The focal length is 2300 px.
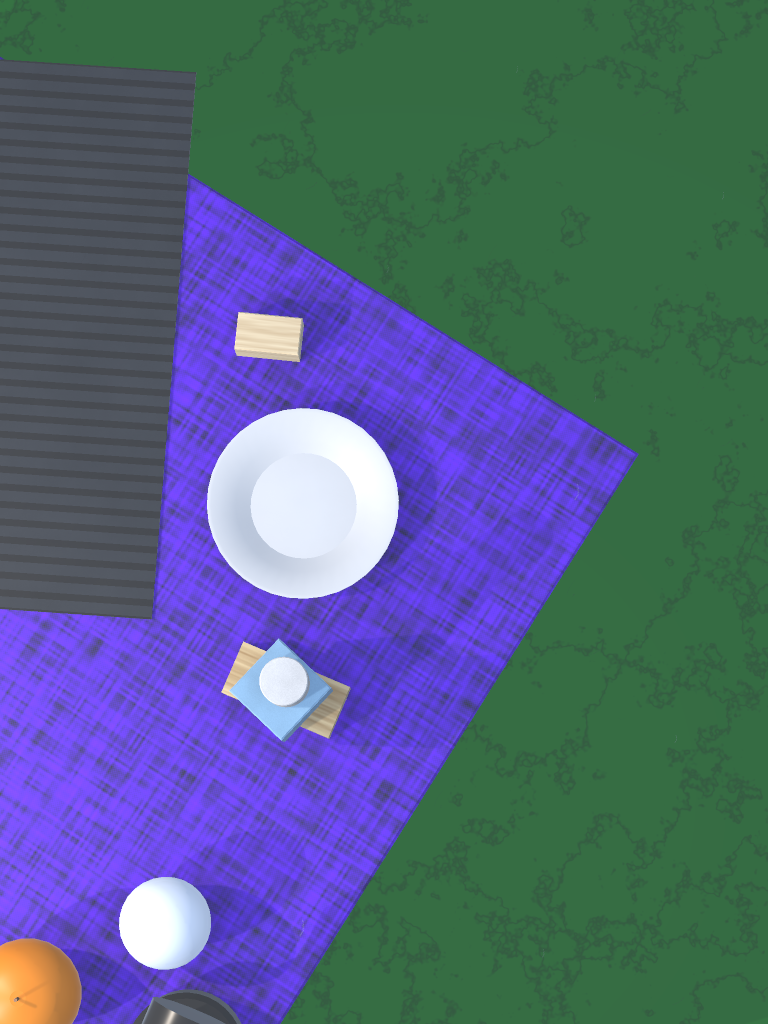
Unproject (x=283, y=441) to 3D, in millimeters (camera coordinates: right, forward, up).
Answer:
(-76, 1745, 53)

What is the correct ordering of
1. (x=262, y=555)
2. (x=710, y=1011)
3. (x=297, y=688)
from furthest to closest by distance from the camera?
(x=710, y=1011), (x=262, y=555), (x=297, y=688)

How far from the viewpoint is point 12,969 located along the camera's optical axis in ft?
5.382

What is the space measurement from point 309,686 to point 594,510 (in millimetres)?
267

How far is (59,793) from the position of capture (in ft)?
5.656

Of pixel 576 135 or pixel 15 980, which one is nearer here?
pixel 15 980

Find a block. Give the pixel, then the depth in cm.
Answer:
(269, 336), 173.6 cm

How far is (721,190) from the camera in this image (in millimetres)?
2644

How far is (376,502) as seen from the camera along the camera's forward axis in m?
1.736

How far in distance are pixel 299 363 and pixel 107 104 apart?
0.830ft

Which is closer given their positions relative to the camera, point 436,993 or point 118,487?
point 118,487

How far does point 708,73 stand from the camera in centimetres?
266.1

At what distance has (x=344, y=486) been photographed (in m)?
1.747

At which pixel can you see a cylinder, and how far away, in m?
(284, 681), 1.616 m

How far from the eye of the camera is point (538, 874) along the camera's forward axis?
8.372 feet

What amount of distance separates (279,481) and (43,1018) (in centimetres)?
43.1

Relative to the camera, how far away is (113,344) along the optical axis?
1.763 metres

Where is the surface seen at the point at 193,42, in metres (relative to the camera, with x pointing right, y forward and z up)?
(-0.221, 2.669, 0.545)

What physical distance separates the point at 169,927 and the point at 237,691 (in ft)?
0.575
